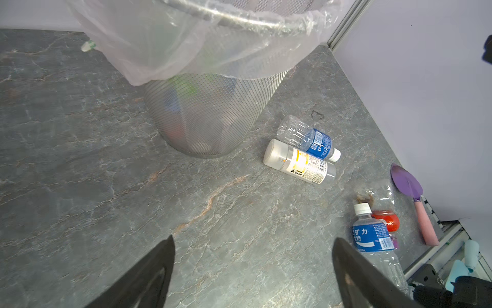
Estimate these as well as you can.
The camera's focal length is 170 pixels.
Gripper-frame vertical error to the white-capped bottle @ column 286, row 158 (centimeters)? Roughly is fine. down: 9 cm
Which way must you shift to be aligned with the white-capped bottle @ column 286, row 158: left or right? right
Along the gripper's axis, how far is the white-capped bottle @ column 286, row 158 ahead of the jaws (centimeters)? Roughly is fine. 25 cm
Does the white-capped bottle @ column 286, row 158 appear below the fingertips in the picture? no
